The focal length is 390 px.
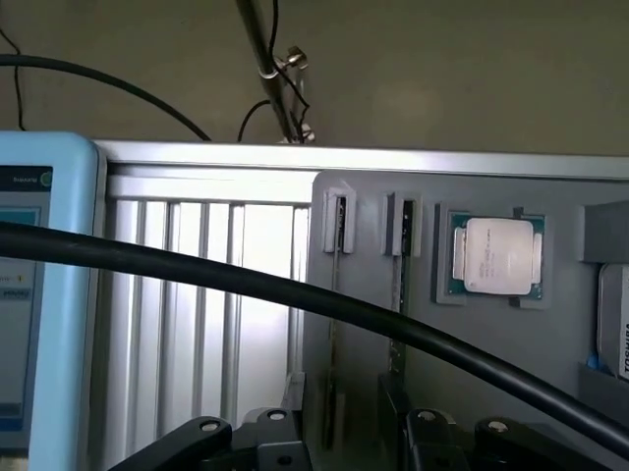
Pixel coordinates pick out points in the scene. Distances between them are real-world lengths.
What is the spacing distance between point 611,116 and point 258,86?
1.031 m

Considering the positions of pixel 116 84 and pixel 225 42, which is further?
pixel 225 42

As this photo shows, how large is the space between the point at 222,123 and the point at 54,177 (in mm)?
979

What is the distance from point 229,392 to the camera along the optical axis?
239 millimetres

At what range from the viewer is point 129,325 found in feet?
0.781

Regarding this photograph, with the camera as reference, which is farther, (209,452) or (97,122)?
(97,122)

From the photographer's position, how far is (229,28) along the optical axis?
3.755 ft

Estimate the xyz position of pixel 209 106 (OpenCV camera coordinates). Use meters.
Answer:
(-0.305, -0.393, 1.132)

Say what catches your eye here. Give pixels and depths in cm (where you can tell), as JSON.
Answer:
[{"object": "grey holder tray", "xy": [550, 364], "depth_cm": 22.5}, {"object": "blue-edged screen", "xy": [39, 285], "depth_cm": 20.5}, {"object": "processor chip", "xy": [496, 255], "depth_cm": 21.4}, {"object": "thick black cable", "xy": [324, 305]}]

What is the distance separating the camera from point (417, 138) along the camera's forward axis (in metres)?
1.118

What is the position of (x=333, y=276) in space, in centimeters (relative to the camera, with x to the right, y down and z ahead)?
(1.2, 2.1, 22.8)

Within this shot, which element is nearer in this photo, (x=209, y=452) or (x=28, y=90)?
(x=209, y=452)

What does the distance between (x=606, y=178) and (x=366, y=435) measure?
0.699 ft

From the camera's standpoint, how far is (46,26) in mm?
1157

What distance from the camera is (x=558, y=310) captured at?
8.90 inches

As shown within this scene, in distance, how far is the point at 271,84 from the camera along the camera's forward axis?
1.440 ft

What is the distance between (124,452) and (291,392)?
0.547 ft

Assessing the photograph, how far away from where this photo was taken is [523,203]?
22.9 cm
